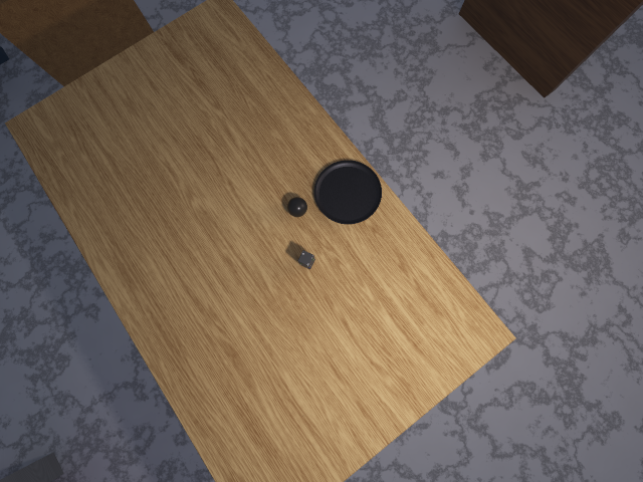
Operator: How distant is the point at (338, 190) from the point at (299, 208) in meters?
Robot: 0.095
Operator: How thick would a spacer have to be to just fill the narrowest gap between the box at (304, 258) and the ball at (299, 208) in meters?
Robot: 0.073
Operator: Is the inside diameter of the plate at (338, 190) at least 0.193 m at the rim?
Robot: no
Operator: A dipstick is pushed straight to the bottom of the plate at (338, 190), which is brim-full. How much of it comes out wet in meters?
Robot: 0.008
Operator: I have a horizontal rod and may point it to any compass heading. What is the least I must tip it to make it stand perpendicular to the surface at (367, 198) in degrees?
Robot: 90
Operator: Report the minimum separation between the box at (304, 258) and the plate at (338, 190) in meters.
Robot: 0.083
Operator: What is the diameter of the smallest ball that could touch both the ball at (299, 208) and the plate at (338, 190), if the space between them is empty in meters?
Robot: 0.019
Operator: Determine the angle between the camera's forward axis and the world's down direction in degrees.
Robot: 12
